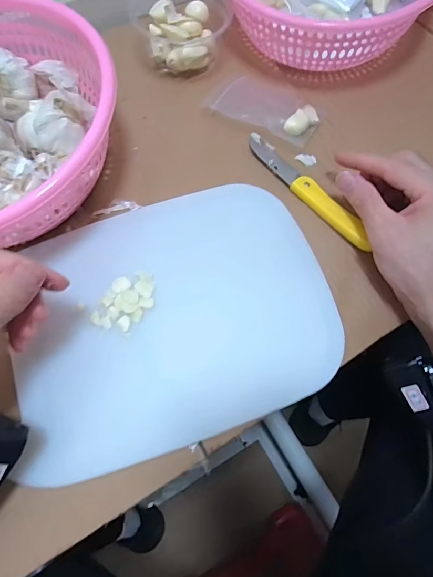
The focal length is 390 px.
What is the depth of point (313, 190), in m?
0.38
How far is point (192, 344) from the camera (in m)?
0.34
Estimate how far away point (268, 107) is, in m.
0.42
